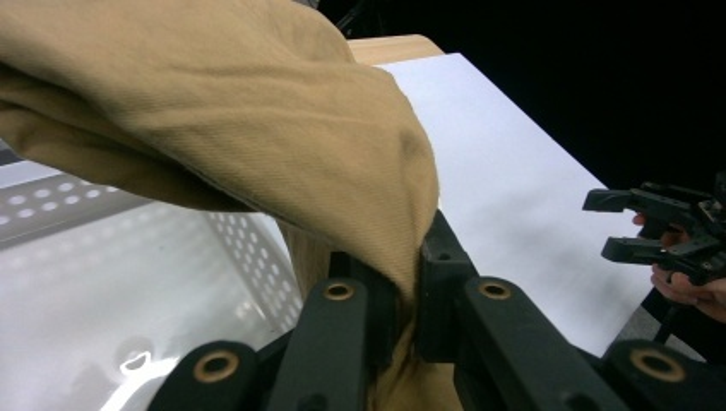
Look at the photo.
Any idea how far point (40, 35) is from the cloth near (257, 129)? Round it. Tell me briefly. Looks like 4 centimetres.
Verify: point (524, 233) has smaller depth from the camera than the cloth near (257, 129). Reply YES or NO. NO
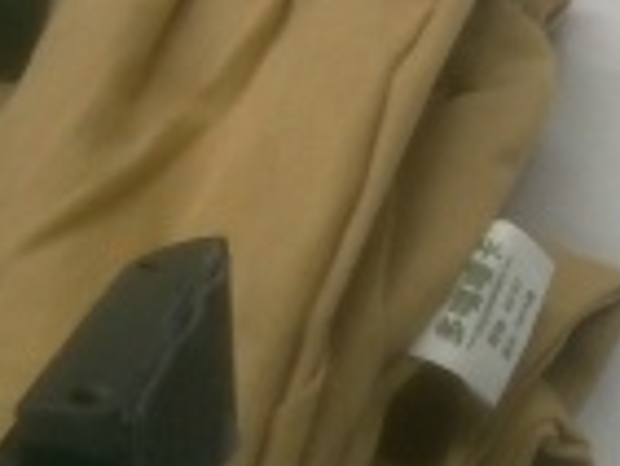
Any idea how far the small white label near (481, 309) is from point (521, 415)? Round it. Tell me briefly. Looks like 2 centimetres.
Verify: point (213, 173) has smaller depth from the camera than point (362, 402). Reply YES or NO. NO
